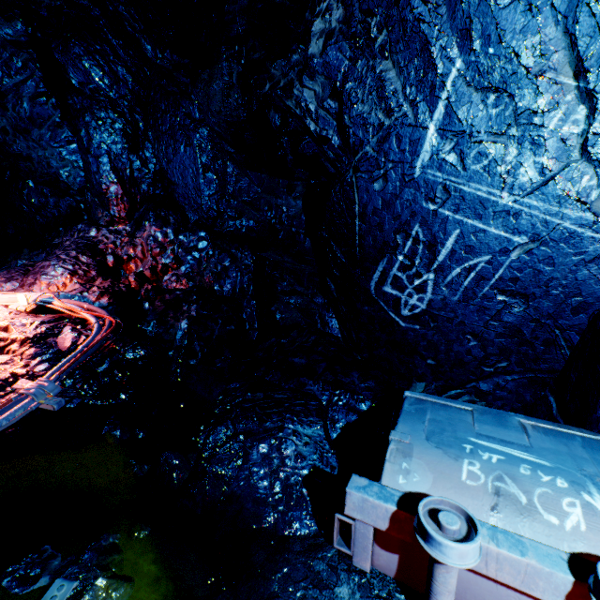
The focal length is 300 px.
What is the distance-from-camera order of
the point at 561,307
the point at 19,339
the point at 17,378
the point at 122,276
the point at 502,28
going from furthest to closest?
the point at 122,276 > the point at 19,339 > the point at 17,378 > the point at 561,307 > the point at 502,28

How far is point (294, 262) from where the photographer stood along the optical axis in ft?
13.3

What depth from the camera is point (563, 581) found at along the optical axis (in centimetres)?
126

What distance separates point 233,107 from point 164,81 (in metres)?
1.83

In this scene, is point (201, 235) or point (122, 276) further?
point (122, 276)

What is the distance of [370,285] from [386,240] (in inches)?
19.9

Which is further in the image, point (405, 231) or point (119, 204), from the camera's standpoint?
point (119, 204)

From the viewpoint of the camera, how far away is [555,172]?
5.90 feet

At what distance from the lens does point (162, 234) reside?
481 cm

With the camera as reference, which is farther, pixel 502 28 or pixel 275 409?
pixel 275 409

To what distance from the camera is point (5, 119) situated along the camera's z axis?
193 inches

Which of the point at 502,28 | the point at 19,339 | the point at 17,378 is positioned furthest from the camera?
the point at 19,339

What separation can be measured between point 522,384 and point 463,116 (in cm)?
232

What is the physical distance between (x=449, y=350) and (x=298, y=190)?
2.51 metres

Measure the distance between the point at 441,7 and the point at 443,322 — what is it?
2.18 meters

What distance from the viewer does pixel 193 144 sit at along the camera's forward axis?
4117 millimetres

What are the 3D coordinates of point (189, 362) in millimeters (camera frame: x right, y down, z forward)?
(-1255, 710, 3418)

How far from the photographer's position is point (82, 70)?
422cm

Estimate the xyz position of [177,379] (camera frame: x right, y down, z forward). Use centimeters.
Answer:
(-132, 86, 325)

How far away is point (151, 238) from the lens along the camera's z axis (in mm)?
4840

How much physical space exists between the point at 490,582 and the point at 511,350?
5.63 feet

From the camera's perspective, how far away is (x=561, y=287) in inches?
83.3

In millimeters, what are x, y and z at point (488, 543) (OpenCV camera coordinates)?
(874, 1125, 1388)
